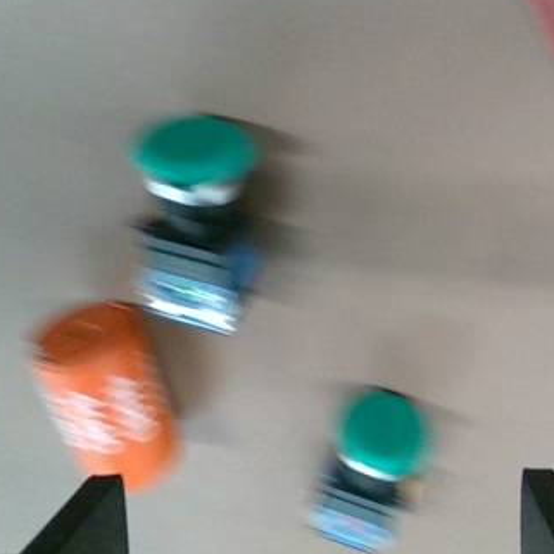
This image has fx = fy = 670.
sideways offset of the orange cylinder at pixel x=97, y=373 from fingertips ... 10 centimeters left
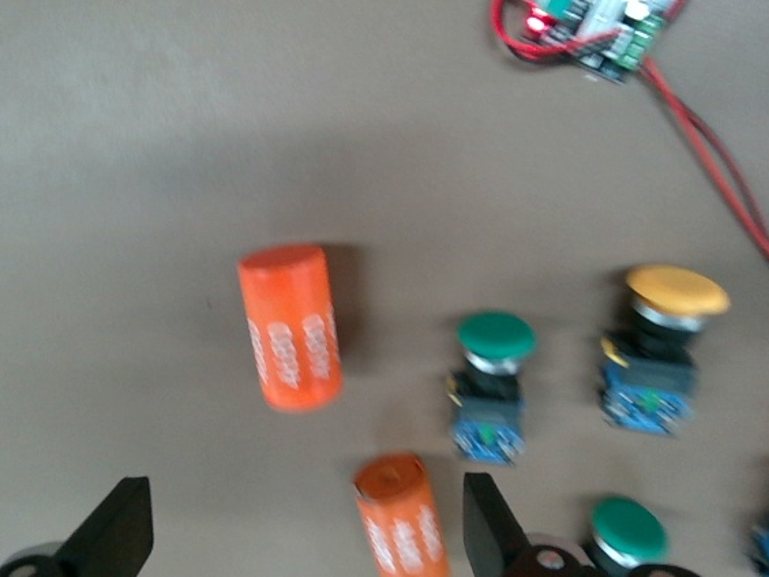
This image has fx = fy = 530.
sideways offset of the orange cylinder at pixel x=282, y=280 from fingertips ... 2 centimeters left
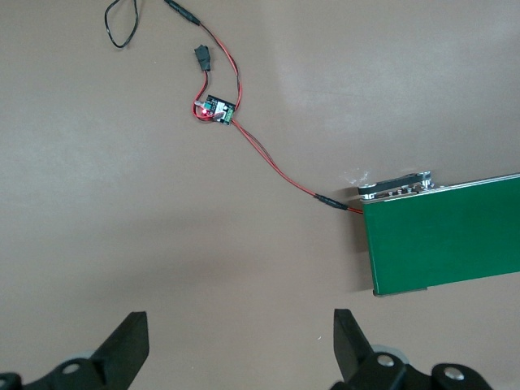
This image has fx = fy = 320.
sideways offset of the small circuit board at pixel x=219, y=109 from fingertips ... 6 centimeters left
